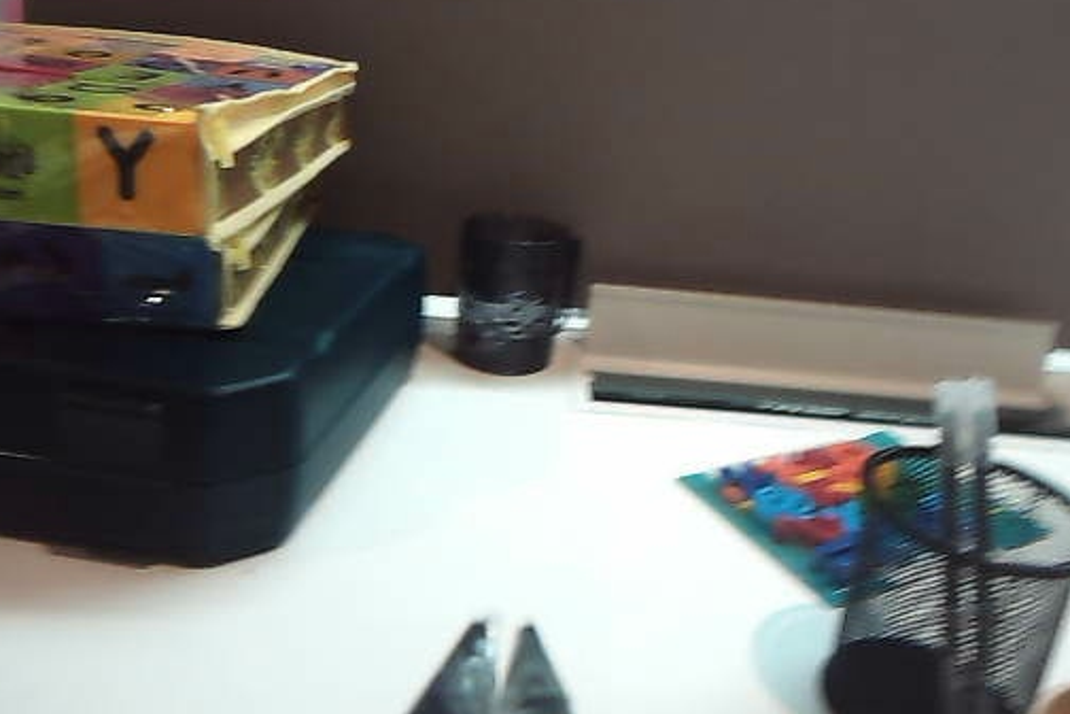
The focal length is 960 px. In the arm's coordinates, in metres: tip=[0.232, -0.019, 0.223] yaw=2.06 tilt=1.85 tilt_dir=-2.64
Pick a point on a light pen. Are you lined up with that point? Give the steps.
Light pen: at (958, 498)
Spot straight below the gripper: below the image
Gap right in the image ≈ 0.166 m
Gap up in the image ≈ 0.283 m
Image right, in the arm's axes = (cos(yaw), sin(yaw)) = (cos(2.06), sin(2.06)) = (-0.470, 0.883)
Image up, in the arm's axes = (-sin(yaw), cos(yaw)) = (-0.883, -0.470)
Move = gap right × image right + gap up × image up = 0.166 × (-0.470, 0.883) + 0.283 × (-0.883, -0.470) = (-0.328, 0.014) m
New position = tip + move = (0.232, -0.019) + (-0.328, 0.014) = (-0.096, -0.005) m
Distance to move = √((-0.328)² + 0.014²) = 0.328 m
Lined up (within 0.02 m)? 0.328 ≥ 0.02, so no
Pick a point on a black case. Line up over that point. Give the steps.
Black case: at (130, 423)
Spot straight below the gripper: below the image
Gap right in the image ≈ -0.182 m
Gap up in the image ≈ 0.303 m
Image right, in the arm's axes = (cos(yaw), sin(yaw)) = (cos(2.06), sin(2.06)) = (-0.470, 0.883)
Image up, in the arm's axes = (-sin(yaw), cos(yaw)) = (-0.883, -0.470)
Move = gap right × image right + gap up × image up = -0.182 × (-0.470, 0.883) + 0.303 × (-0.883, -0.470) = (-0.182, -0.303) m
New position = tip + move = (0.232, -0.019) + (-0.182, -0.303) = (0.050, -0.322) m
Distance to move = √((-0.182)² + (-0.303)²) = 0.353 m
Lined up before the move (within 0.02 m)? 0.353 ≥ 0.02, so no
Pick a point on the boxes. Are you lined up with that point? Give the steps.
Boxes: at (109, 166)
Spot straight below the gripper: below the image
Gap right in the image ≈ -0.199 m
Gap up in the image ≈ 0.327 m
Image right, in the arm's axes = (cos(yaw), sin(yaw)) = (cos(2.06), sin(2.06)) = (-0.470, 0.883)
Image up, in the arm's axes = (-sin(yaw), cos(yaw)) = (-0.883, -0.470)
Move = gap right × image right + gap up × image up = -0.199 × (-0.470, 0.883) + 0.327 × (-0.883, -0.470) = (-0.195, -0.329) m
New position = tip + move = (0.232, -0.019) + (-0.195, -0.329) = (0.037, -0.348) m
Distance to move = √((-0.195)² + (-0.329)²) = 0.382 m
Lined up (within 0.02 m)? 0.382 ≥ 0.02, so no
